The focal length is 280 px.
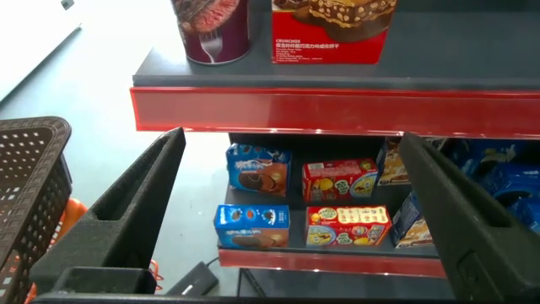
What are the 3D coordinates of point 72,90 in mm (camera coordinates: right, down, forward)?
(-1440, -477, 2001)

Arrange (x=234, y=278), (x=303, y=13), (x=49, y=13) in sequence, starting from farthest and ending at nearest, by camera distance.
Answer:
(x=49, y=13) → (x=234, y=278) → (x=303, y=13)

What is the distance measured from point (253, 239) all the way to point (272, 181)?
0.464 ft

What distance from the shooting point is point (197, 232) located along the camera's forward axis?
1230mm

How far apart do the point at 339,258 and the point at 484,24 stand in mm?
432

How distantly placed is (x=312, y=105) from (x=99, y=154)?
1.734 m

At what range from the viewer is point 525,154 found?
0.558m

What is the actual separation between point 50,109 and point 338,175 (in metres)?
2.138

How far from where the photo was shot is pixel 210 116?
0.251 m

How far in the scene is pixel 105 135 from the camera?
67.49 inches

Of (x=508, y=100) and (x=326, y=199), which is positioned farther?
(x=326, y=199)

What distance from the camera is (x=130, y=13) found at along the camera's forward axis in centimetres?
261.2

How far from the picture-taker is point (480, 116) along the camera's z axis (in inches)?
9.19

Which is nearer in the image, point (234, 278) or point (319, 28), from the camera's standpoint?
point (319, 28)

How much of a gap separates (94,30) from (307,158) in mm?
2804

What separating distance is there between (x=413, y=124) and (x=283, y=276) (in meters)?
0.810

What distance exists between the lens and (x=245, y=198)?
2.078ft

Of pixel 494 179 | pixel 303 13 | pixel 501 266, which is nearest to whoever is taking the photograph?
pixel 501 266

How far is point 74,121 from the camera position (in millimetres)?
1788

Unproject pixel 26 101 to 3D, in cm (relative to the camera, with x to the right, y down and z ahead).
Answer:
(-173.0, -38.5, 194.2)

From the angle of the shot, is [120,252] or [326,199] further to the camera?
[326,199]

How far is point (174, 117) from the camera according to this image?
0.254 metres

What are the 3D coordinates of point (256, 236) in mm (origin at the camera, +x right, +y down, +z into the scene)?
(-23, 152, 519)
